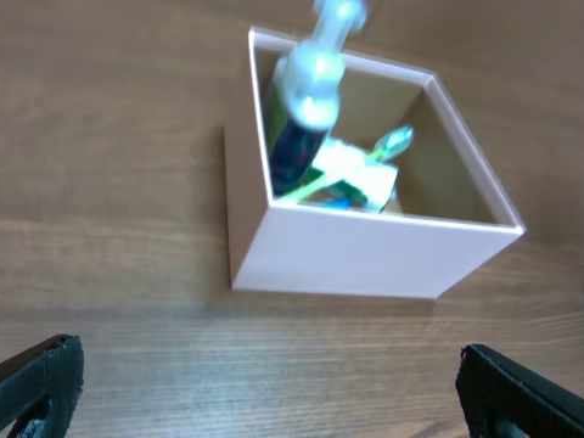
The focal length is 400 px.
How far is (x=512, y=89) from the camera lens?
703mm

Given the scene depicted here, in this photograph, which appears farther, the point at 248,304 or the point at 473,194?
the point at 473,194

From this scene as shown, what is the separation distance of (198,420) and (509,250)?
1.175 ft

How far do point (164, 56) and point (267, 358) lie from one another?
350mm

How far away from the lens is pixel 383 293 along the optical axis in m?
0.330

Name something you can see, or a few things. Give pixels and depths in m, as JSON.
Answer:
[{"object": "container", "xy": [366, 254], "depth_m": 0.270}, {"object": "bottle", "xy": [307, 90], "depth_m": 0.280}]

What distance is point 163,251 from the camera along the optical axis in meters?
0.292

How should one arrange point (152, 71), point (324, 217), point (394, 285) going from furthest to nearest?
point (152, 71) → point (394, 285) → point (324, 217)

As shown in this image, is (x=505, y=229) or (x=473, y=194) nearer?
(x=505, y=229)

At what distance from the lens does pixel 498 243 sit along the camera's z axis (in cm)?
28.1

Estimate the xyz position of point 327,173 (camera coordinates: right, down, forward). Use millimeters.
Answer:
(32, -41, 362)

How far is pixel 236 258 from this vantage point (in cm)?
28.1

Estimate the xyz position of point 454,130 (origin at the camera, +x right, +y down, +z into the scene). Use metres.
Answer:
(0.141, -0.077, 0.353)

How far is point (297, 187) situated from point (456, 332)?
18.2cm

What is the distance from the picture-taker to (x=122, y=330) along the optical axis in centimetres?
24.7

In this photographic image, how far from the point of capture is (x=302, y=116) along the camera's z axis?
0.286 metres

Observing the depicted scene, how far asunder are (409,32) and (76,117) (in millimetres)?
515

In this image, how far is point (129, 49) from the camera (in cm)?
42.5
